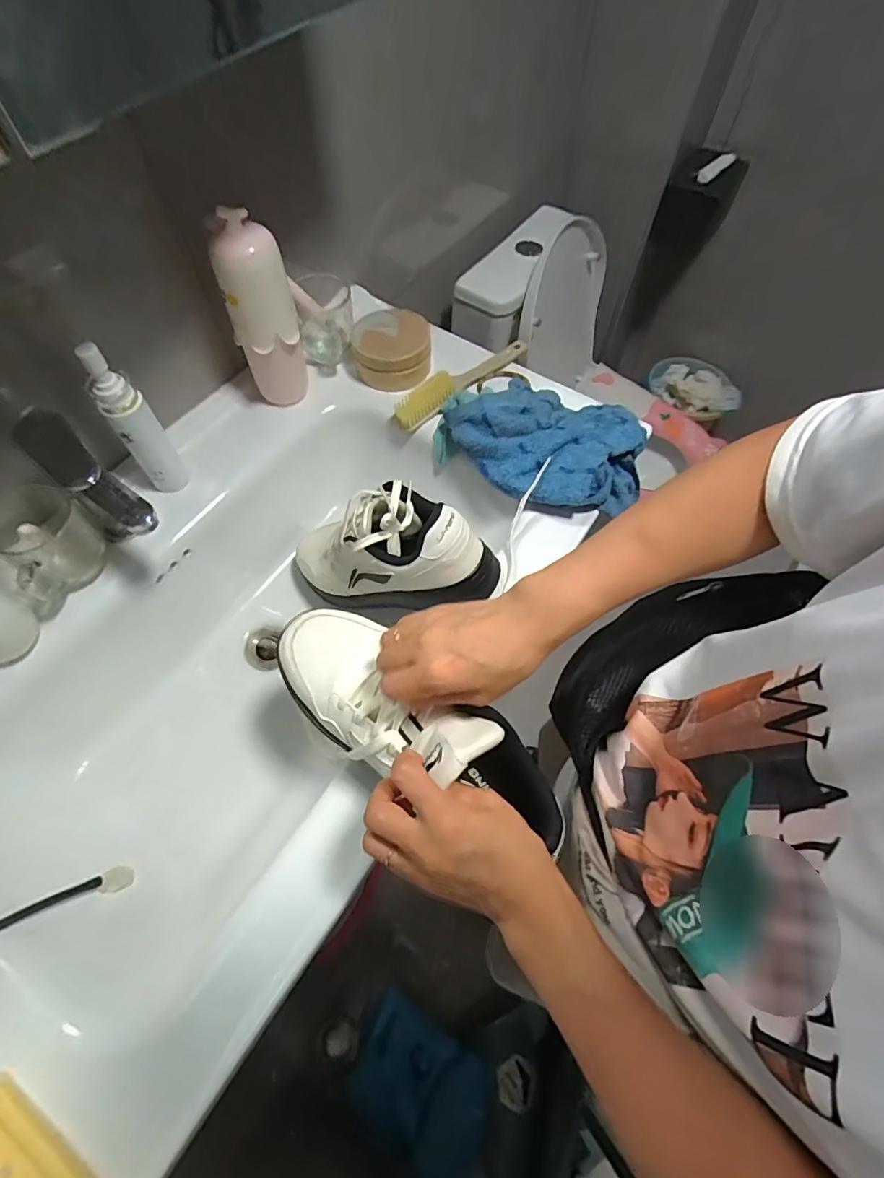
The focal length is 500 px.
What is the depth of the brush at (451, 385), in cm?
67.8
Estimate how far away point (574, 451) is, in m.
0.581
